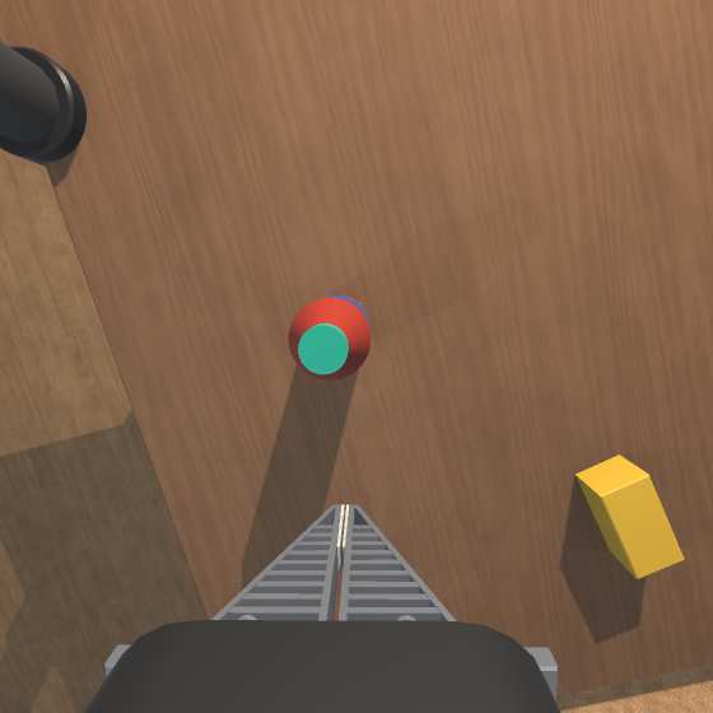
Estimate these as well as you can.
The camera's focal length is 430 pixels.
From the wrist camera, does the block show up left or right of the gripper? right
In gripper-forward terms, how far away is the bottle from the tips (millimetres)? Roughly is fine. 102 mm
From the gripper's perspective, how far above or below its aim is the bottle (millimetres)? Roughly is fine. 56 mm up
Check whether the surface at column 107, row 296 sits less than 200 mm away from the jaw tips. nope
